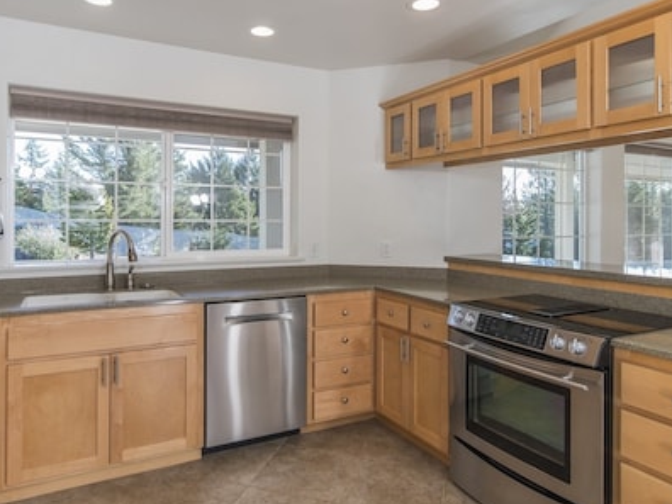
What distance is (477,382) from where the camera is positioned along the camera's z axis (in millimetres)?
2440

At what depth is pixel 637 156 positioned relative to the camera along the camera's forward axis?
5.03 metres

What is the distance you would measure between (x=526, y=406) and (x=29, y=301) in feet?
8.02

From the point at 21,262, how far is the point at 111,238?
20.9 inches

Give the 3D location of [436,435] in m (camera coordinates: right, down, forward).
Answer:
(0.54, 0.98, 2.79)

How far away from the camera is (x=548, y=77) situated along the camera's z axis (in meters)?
2.45

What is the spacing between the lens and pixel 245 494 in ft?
8.01

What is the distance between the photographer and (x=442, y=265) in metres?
3.59

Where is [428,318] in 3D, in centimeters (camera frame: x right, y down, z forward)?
(50, 36, 279)

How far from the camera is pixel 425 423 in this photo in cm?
287

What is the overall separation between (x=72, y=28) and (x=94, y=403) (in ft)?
7.04

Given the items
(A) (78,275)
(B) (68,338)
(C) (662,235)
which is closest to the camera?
(B) (68,338)

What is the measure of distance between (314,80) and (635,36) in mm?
2192

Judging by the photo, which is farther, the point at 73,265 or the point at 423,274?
the point at 423,274

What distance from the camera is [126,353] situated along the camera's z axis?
247cm

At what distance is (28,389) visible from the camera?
2265 mm

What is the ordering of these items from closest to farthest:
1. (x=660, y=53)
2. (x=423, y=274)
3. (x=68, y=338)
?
(x=660, y=53)
(x=68, y=338)
(x=423, y=274)

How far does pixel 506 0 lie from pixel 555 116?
0.70 metres

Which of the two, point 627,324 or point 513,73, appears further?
point 513,73

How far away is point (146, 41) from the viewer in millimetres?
3038

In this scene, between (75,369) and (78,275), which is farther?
(78,275)

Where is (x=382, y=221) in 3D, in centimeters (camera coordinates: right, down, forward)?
(33, -23, 369)

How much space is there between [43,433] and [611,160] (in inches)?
192
